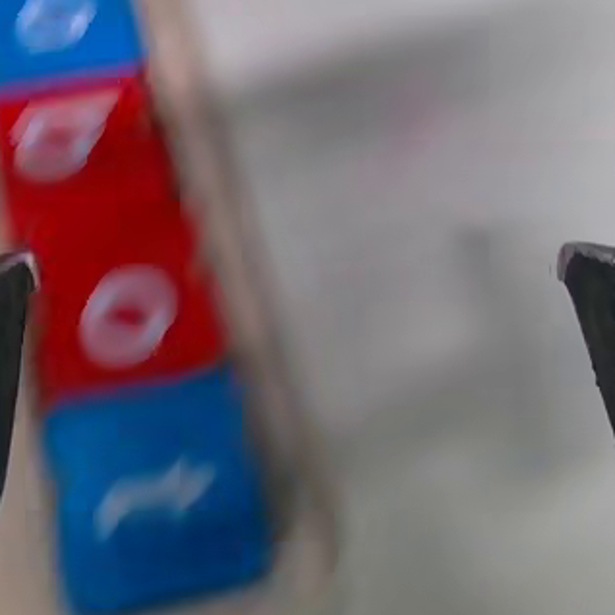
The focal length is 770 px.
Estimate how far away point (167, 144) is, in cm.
14.1
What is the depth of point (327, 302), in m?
0.14
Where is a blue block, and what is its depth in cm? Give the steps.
Location: (161, 513)
Endpoints: (131, 385), (176, 601)
Apparent size = sqrt((176 - 131)^2 + (601 - 385)^2) = 221 px
Real size ≈ 3.1 cm
Distance from the camera = focal length * real size / apparent size = 770 * 3.1 / 221 = 10.8 cm
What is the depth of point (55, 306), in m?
0.12
